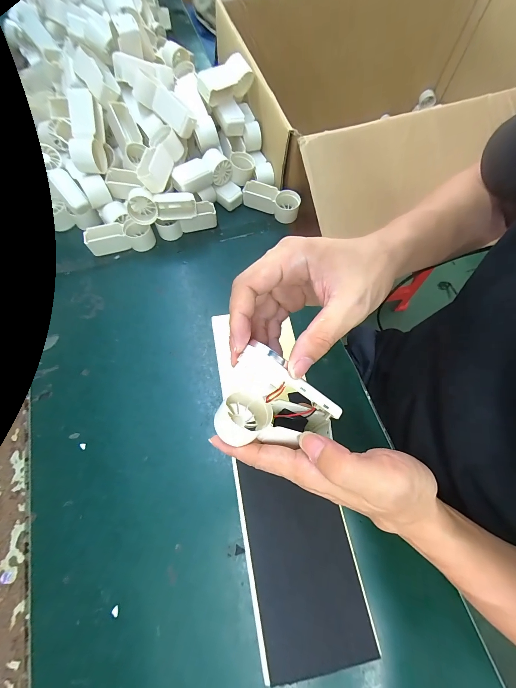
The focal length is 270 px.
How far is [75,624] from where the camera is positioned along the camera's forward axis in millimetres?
252

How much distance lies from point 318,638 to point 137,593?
0.584 feet

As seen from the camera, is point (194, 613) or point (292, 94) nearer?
point (194, 613)

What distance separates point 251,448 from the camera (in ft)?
0.694

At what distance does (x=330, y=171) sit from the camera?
0.361m

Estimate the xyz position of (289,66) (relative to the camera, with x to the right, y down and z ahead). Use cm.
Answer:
(8.5, -75.9, 74.3)

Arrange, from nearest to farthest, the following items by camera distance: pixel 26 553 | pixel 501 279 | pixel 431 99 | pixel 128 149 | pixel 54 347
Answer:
pixel 501 279, pixel 26 553, pixel 54 347, pixel 128 149, pixel 431 99

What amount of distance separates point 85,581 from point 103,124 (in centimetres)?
55.2

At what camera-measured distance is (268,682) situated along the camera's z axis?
24.3 centimetres

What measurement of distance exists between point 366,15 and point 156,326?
84.5 cm

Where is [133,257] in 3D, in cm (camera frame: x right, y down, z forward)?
(-19.0, -13.2, 41.3)

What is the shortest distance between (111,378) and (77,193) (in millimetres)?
274

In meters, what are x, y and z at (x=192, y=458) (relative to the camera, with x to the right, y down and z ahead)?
(-0.075, 0.130, 0.308)

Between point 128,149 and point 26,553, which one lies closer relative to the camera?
point 26,553

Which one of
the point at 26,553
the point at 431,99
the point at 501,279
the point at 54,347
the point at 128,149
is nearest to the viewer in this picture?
the point at 501,279

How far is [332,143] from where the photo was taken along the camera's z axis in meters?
0.358

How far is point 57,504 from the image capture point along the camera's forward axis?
28.7 centimetres

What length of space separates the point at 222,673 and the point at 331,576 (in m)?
0.128

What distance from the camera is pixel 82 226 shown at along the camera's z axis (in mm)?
423

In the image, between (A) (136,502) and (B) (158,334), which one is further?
(B) (158,334)

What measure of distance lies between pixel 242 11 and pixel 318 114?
1.373 ft

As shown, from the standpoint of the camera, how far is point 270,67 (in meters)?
0.747

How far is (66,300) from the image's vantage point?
38.3 centimetres
